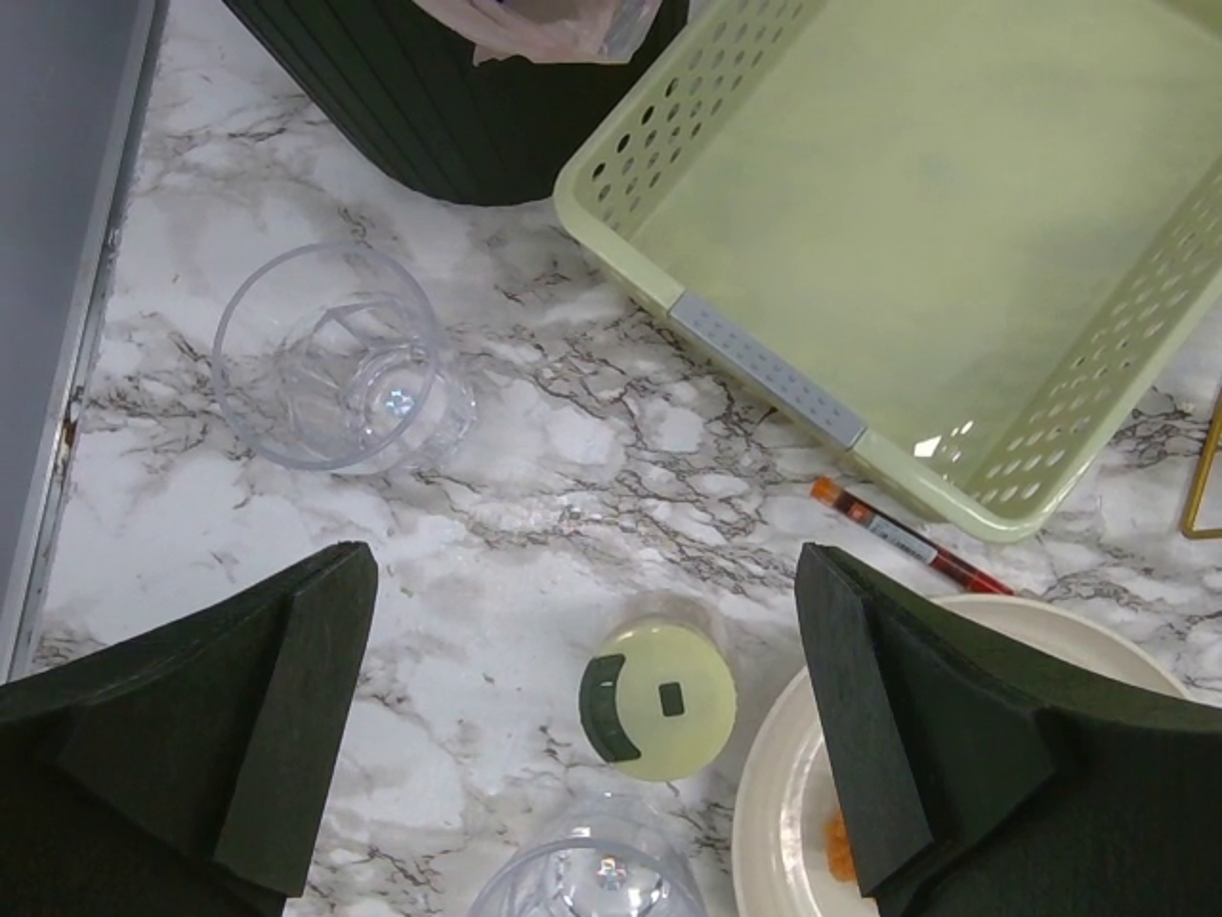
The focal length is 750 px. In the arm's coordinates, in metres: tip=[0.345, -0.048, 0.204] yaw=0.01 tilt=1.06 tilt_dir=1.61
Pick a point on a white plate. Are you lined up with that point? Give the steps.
White plate: pixel (787, 793)
Where the gripper would land, going straight down: (627, 587)
Gap right in the picture ≈ 0.066 m
Gap up in the picture ≈ -0.086 m
Picture right, in the arm's axes = (cos(yaw), sin(yaw)) = (cos(0.01), sin(0.01)) = (1.000, 0.010)
Picture up, in the arm's axes = (-sin(yaw), cos(yaw)) = (-0.010, 1.000)
Move = gap right × picture right + gap up × picture up = 0.066 × (1.000, 0.010) + (-0.086) × (-0.010, 1.000) = (0.067, -0.085) m
Target = tip + move = (0.345, -0.048) + (0.067, -0.085) = (0.412, -0.133) m
Length of the move = √(0.067² + (-0.085)²) = 0.108 m
Lined up (within 0.02 m)? 0.108 ≥ 0.02, so no
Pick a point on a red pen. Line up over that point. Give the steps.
Red pen: pixel (825, 491)
Where the gripper would land, going straight down: (627, 587)
Gap right in the picture ≈ 0.088 m
Gap up in the picture ≈ 0.041 m
Picture right, in the arm's axes = (cos(yaw), sin(yaw)) = (cos(0.01), sin(0.01)) = (1.000, 0.010)
Picture up, in the arm's axes = (-sin(yaw), cos(yaw)) = (-0.010, 1.000)
Move = gap right × picture right + gap up × picture up = 0.088 × (1.000, 0.010) + 0.041 × (-0.010, 1.000) = (0.088, 0.042) m
Target = tip + move = (0.345, -0.048) + (0.088, 0.042) = (0.433, -0.006) m
Length of the move = √(0.088² + 0.042²) = 0.098 m
Lined up before moving (within 0.02 m)? 0.098 ≥ 0.02, so no
